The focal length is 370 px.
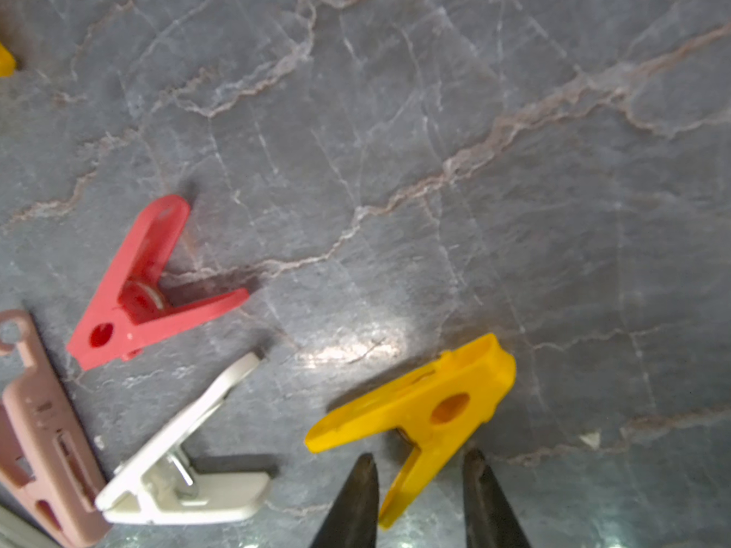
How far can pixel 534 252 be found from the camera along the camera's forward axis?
7.6cm

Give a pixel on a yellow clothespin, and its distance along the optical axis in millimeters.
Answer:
(425, 408), 82 millimeters

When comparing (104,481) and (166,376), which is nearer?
(166,376)

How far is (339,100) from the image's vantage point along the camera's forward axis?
83 mm

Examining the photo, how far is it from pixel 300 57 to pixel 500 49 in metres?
0.043

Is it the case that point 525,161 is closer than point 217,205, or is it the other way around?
point 525,161

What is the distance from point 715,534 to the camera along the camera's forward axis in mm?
76

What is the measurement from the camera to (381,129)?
3.19 inches

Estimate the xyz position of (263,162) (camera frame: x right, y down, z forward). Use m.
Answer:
(-0.024, -0.025, 0.093)

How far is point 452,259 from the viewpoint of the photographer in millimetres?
82

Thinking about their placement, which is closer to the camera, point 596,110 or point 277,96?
point 596,110

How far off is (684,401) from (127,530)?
0.185 metres

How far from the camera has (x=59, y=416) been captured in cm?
13.7

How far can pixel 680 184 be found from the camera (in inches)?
2.50

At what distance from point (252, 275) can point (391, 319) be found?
1.53 inches

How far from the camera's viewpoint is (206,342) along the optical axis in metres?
0.114

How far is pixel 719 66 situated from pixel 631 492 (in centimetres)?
8.6

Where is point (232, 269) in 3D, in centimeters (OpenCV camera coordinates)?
(-3.5, -0.1, 10.4)
